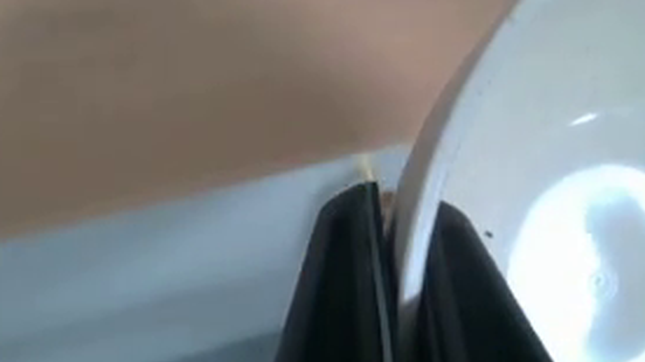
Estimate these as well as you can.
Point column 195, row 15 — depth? 29.8 cm
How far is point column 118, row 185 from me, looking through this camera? 27.8 cm
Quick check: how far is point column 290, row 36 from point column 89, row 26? 7.5 cm
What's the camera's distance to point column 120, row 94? 28.6 cm
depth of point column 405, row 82 30.0 cm
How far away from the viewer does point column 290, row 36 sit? 30.0 cm
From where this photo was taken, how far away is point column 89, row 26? 29.2 cm
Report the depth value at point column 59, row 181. 27.5 cm
